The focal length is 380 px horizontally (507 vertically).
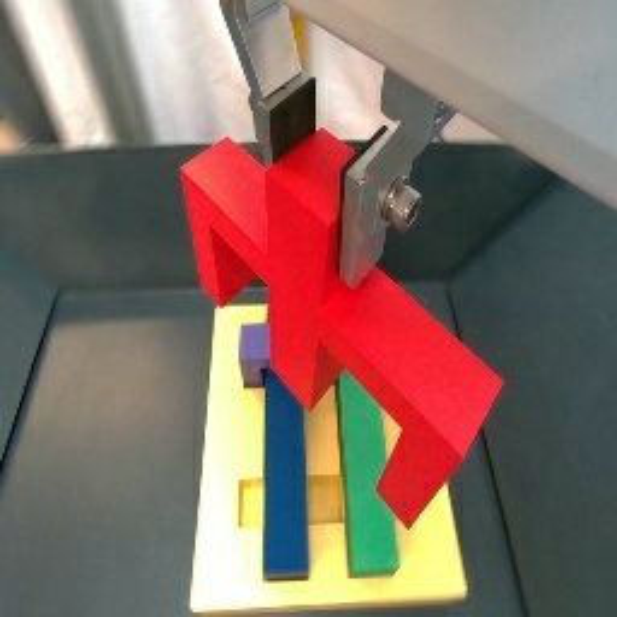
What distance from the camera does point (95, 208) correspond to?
43.5 cm

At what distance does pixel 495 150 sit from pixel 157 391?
438 millimetres

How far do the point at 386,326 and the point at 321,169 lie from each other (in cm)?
5.2

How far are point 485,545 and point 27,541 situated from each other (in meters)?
0.46

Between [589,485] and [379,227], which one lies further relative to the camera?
[589,485]

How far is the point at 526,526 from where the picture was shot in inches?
14.18

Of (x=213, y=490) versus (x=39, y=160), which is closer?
(x=213, y=490)

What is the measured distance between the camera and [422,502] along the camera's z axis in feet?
0.52

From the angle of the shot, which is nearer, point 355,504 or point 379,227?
point 379,227

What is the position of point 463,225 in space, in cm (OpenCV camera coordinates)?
(20.2, -7.7, 46.6)

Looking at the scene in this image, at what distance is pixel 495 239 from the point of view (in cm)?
47.1

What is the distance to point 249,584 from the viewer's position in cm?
31.1

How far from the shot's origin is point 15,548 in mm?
370

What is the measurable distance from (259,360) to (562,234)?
1.134 feet

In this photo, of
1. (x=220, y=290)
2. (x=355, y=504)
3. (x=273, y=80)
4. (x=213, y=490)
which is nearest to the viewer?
(x=273, y=80)

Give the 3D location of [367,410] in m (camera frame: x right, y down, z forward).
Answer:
(0.061, 0.072, 0.349)

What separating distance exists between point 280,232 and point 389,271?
0.38m

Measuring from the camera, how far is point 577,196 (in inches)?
16.09

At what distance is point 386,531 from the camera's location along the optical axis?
304 mm

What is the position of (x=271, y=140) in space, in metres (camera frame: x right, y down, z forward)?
(-0.011, -0.044, 0.132)

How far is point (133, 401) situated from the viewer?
17.32 inches

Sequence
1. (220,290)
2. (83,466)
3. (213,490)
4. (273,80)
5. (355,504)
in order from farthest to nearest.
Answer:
(83,466)
(213,490)
(355,504)
(220,290)
(273,80)

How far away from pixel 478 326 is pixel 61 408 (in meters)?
0.50
